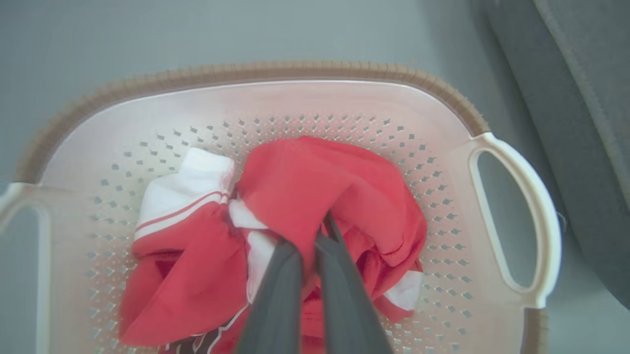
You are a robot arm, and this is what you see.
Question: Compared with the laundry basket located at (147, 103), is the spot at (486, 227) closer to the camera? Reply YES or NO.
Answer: YES

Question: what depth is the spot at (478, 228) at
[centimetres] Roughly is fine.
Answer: 16 cm

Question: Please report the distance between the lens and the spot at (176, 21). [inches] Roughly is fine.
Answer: 13 in

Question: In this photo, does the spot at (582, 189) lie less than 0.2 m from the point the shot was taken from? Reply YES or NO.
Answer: NO

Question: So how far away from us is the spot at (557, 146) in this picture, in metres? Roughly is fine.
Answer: 0.26 m

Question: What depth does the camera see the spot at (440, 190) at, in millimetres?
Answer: 190 mm

